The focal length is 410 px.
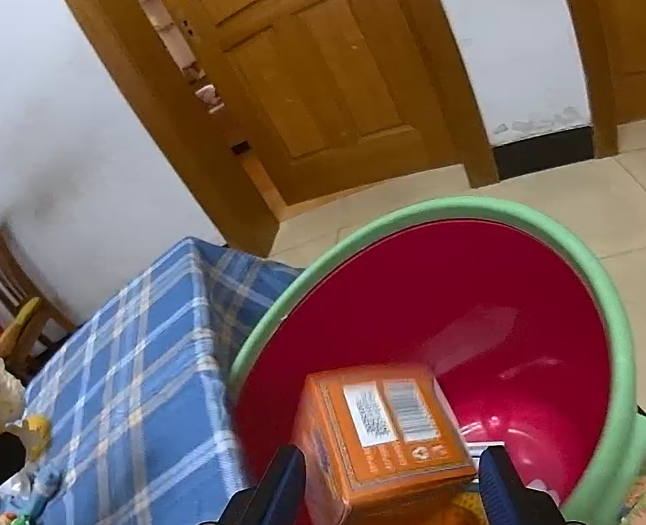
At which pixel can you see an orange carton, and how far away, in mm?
(385, 459), 109 mm

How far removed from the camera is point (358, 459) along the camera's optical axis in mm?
108

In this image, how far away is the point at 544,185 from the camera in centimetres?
113.2

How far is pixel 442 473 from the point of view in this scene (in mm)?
109

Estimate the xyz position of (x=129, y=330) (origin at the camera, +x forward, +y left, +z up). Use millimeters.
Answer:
(354, 186, -55)

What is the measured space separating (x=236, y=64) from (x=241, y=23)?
0.17 meters

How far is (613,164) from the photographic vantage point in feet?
3.49

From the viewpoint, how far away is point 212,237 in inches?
60.40

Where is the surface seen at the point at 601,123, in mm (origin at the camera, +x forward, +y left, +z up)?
(1040, -846, 501)

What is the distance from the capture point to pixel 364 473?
0.11 meters

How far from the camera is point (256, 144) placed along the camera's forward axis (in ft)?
5.47

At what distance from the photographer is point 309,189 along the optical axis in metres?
1.72

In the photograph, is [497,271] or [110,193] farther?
[110,193]

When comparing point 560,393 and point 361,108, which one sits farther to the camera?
point 361,108

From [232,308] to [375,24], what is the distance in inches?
45.63

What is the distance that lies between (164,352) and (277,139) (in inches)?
57.60

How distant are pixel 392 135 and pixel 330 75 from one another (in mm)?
324

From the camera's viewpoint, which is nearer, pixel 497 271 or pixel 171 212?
pixel 497 271
